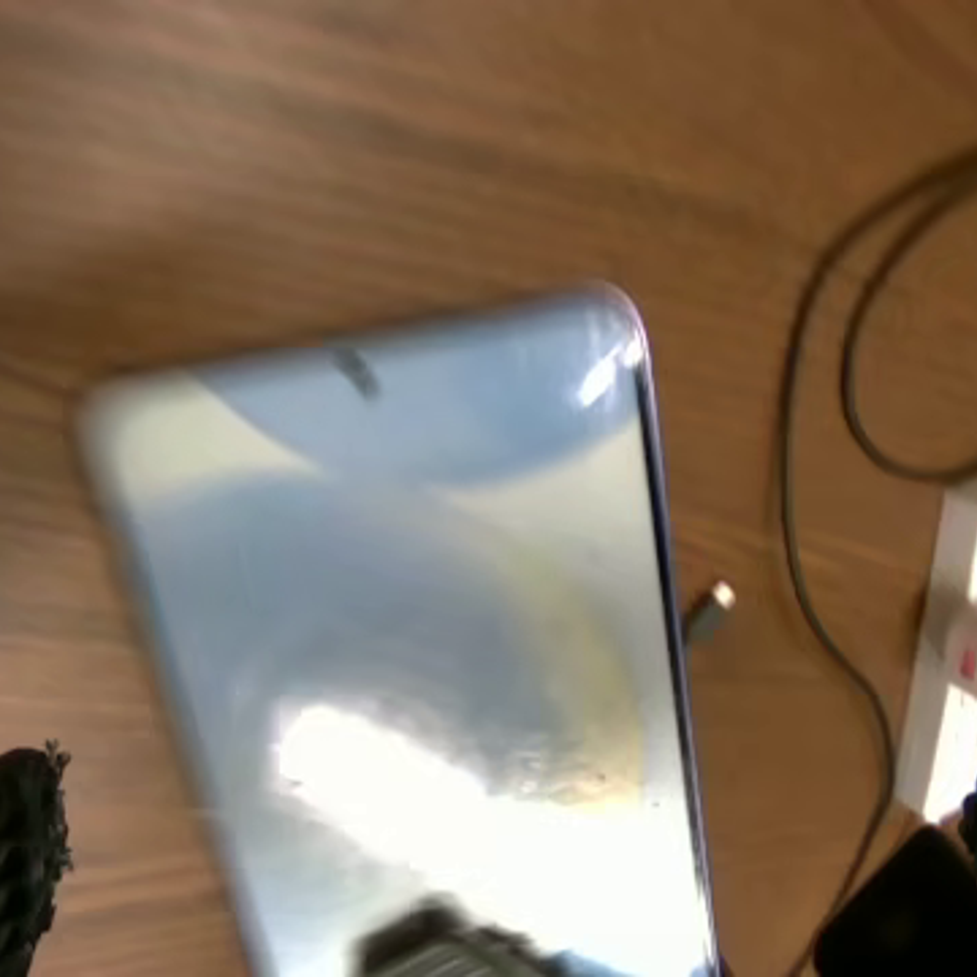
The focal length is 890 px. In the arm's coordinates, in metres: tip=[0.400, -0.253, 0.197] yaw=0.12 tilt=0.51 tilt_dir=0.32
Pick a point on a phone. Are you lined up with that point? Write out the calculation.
Phone: pixel (384, 492)
Where the gripper would land: (170, 393)
Error right in the image ≈ 0.066 m
Error up in the image ≈ -0.043 m
Image right, in the arm's axes = (cos(yaw), sin(yaw)) = (cos(0.12), sin(0.12)) = (0.993, 0.120)
Image up, in the arm's axes = (-sin(yaw), cos(yaw)) = (-0.120, 0.993)
Move = error right × image right + error up × image up = 0.066 × (0.993, 0.120) + (-0.043) × (-0.120, 0.993) = (0.071, -0.035) m
Goal = tip + move = (0.400, -0.253) + (0.071, -0.035) = (0.471, -0.288) m
Distance to move = √(0.071² + (-0.035)²) = 0.079 m
Lined up (within 0.02 m)? 0.079 ≥ 0.02, so no
